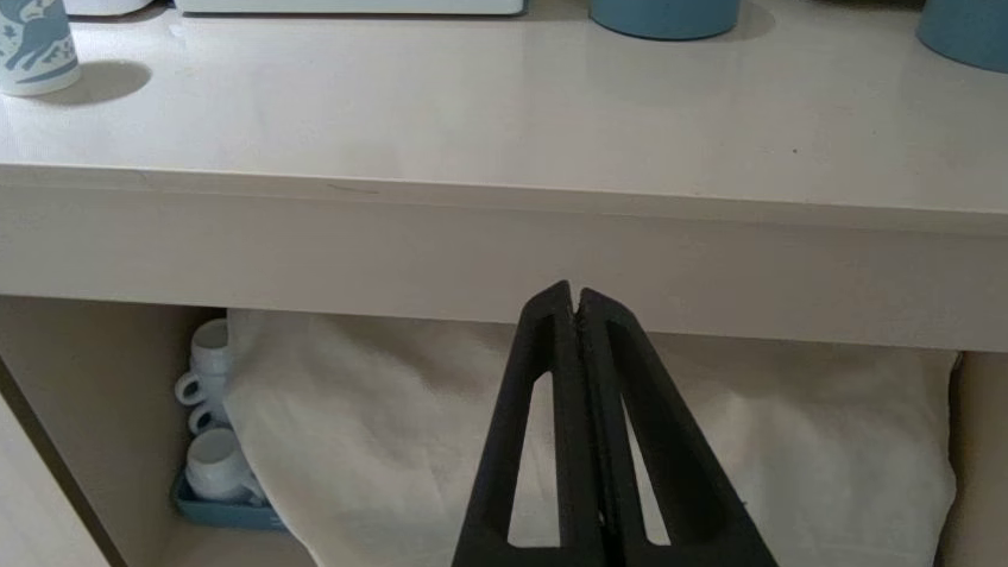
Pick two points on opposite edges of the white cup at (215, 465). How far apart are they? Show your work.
Real span ≈ 7.9 cm
Edges: (200, 434), (232, 501)
Span in the image = sqrt((232 - 200)^2 + (501 - 434)^2) = 74 px
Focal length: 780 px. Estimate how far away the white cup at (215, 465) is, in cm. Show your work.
Distance = focal length * real span / span in the image = 780 * 7.9 / 74 = 83.3 cm
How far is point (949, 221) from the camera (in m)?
0.410
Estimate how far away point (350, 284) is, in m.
0.482
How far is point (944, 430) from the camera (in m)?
0.718
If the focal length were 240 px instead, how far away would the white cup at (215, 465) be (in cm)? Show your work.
Distance = focal length * real span / span in the image = 240 * 7.9 / 74 = 25.6 cm
